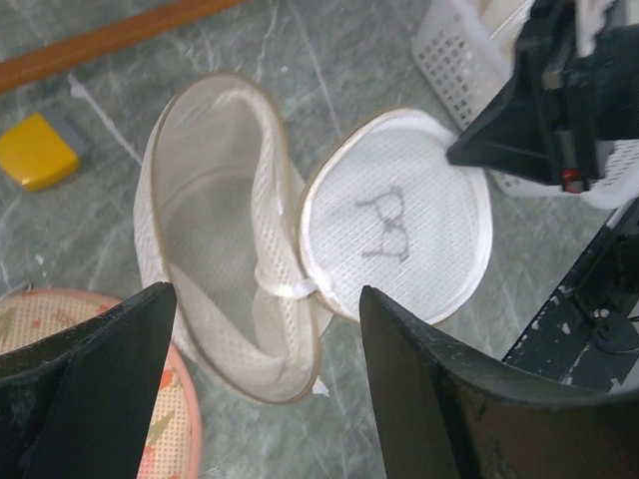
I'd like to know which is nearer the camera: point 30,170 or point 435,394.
Point 435,394.
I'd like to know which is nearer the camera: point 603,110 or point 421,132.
Point 603,110.
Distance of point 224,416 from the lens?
31.6 centimeters.
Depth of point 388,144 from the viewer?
30.9 centimeters.
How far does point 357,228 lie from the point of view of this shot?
30.8 centimeters.
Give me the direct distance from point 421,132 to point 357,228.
8.3 centimeters.
